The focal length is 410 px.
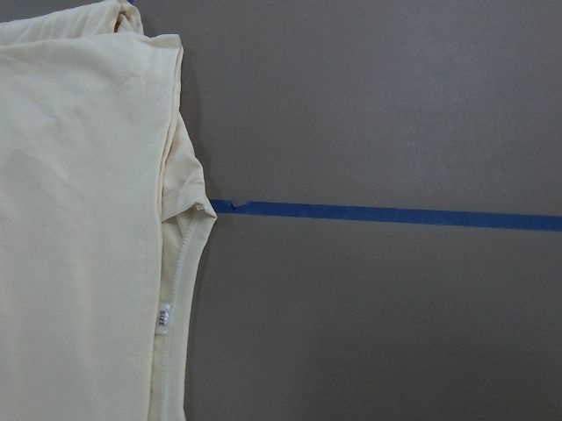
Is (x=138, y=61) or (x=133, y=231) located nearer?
(x=133, y=231)

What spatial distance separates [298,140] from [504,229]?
5.97 inches

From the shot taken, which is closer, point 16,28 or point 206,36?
point 206,36

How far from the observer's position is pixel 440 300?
25.3 cm

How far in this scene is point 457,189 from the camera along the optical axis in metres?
0.27

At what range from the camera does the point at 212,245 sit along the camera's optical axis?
28.9 centimetres

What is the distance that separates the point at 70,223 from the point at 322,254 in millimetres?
188

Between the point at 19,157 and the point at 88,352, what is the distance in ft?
0.56

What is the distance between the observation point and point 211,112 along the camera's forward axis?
32.5cm

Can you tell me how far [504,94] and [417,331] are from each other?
0.586 feet

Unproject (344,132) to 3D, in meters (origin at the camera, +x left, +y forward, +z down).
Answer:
(-0.046, 0.299, -0.057)

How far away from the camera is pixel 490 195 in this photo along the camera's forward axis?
26.8 cm

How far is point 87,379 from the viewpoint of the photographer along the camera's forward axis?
0.27 m

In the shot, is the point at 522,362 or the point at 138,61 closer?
the point at 522,362

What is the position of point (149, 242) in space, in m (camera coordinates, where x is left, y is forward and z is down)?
(0.094, 0.287, 0.024)

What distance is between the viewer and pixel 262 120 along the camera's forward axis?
31.3cm

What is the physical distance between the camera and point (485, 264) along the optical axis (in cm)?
25.5

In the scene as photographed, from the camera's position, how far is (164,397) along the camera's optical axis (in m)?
0.26

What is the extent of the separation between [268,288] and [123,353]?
0.341 feet

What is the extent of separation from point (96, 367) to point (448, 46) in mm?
341

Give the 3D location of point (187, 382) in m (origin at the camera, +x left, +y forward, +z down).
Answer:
(0.061, 0.261, 0.112)

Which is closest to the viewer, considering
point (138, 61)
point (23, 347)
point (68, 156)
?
point (23, 347)

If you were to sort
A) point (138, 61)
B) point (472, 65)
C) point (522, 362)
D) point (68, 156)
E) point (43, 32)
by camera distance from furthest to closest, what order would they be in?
point (43, 32) > point (138, 61) > point (68, 156) > point (472, 65) > point (522, 362)
